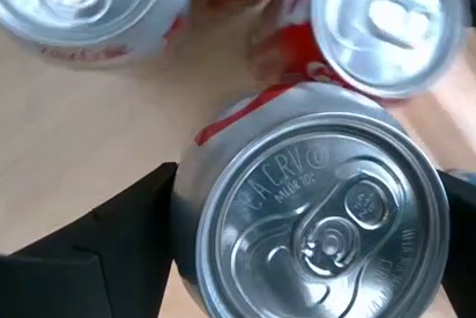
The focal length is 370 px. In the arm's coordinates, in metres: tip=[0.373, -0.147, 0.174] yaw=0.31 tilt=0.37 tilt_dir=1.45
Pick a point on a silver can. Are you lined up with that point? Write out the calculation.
Silver can: pixel (312, 209)
Going straight down, the gripper lands at: (306, 177)
Offset right in the image ≈ -0.007 m
Offset up in the image ≈ -0.001 m
Image right, in the arm's axes = (cos(yaw), sin(yaw)) = (cos(0.31), sin(0.31)) = (0.952, 0.305)
Image up, in the arm's axes = (-sin(yaw), cos(yaw)) = (-0.305, 0.952)
Move = offset right * image right + offset up * image up = -0.007 * (0.952, 0.305) + (-0.001) * (-0.305, 0.952) = (-0.006, -0.003) m
Target = tip + move = (0.373, -0.147) + (-0.006, -0.003) = (0.367, -0.150) m
Distance to move = sqrt((-0.006)^2 + (-0.003)^2) = 0.007 m
Lined up (within 0.02 m)? 0.007 < 0.02, so yes
